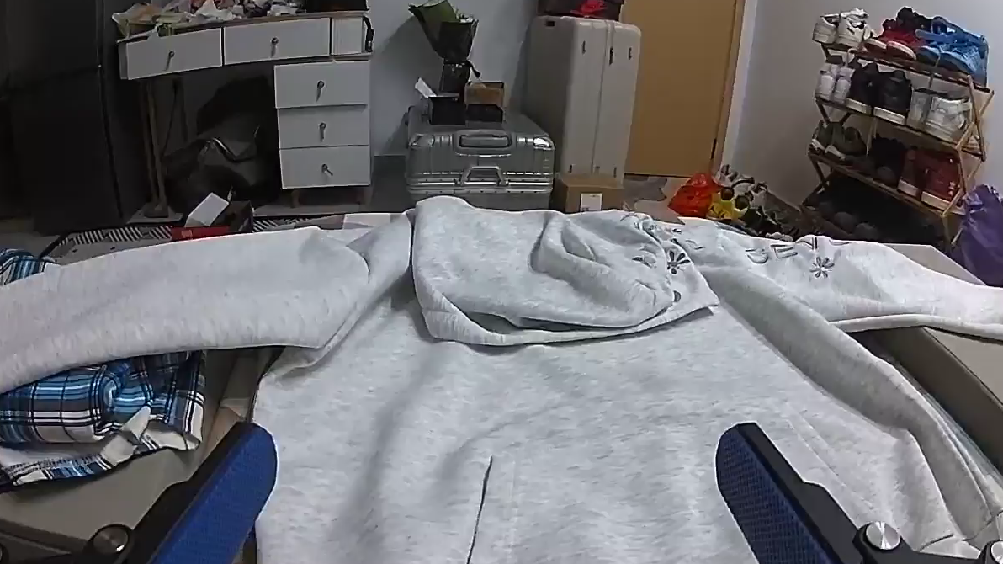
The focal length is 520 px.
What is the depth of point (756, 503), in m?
0.087
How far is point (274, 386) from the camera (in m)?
0.282
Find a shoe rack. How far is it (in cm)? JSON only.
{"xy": [853, 57], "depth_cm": 140.0}
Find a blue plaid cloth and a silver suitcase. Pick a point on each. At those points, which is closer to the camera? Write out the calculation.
Blue plaid cloth: pixel (72, 422), depth ≈ 15.9 cm
Silver suitcase: pixel (484, 163), depth ≈ 158.1 cm
Depths: 15.9 < 158.1
Closer: blue plaid cloth
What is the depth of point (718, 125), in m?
2.367
